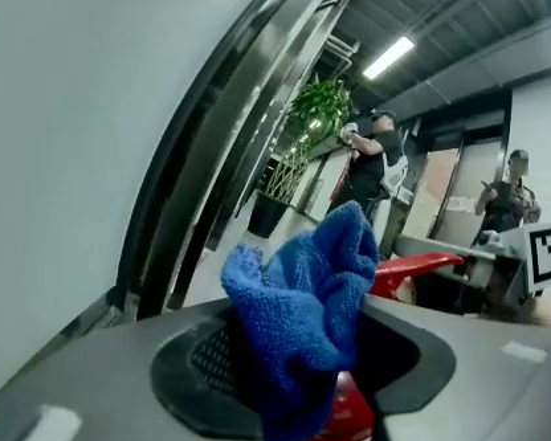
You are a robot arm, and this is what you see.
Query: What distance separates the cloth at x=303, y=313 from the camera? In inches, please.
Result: 3.3 inches, roughly.
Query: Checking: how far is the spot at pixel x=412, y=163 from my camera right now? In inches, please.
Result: That's 128.1 inches.
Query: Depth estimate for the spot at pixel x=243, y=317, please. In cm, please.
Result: Somewhere near 8.6 centimetres.
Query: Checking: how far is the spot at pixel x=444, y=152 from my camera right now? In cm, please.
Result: Maybe 274.1 centimetres.
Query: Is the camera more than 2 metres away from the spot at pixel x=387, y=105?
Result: Yep
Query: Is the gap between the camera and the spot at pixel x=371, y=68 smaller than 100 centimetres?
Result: Nope
